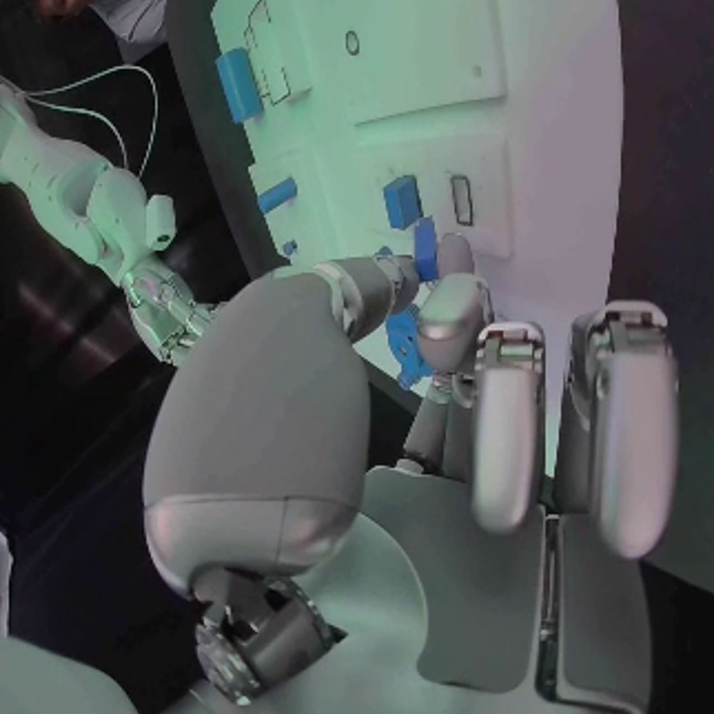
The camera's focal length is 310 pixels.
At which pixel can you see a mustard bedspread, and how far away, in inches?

not in the image

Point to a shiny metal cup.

not in this picture

